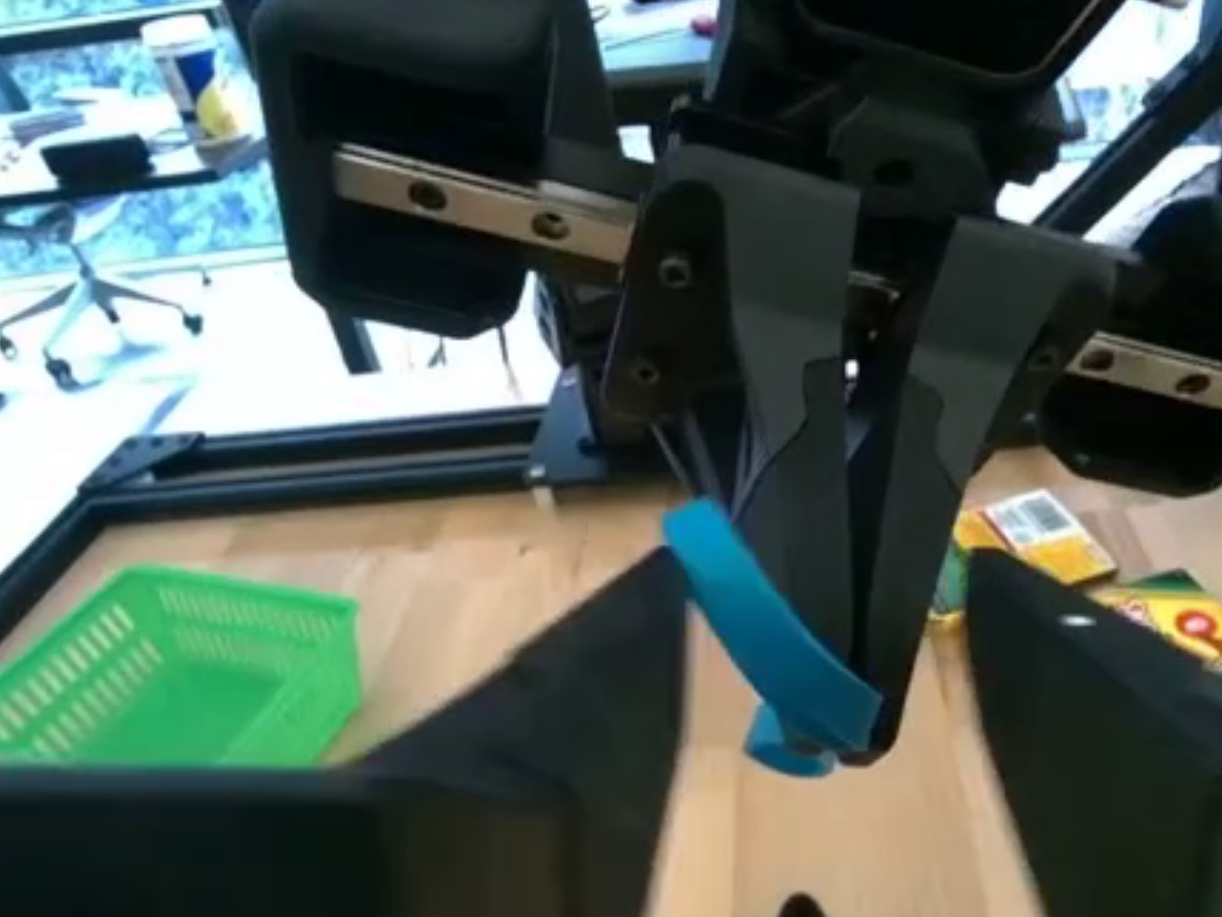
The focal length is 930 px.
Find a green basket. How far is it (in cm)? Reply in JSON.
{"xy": [195, 672], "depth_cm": 48.4}
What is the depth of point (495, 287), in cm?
17.0
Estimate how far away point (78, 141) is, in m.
1.696
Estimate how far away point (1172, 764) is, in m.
0.064
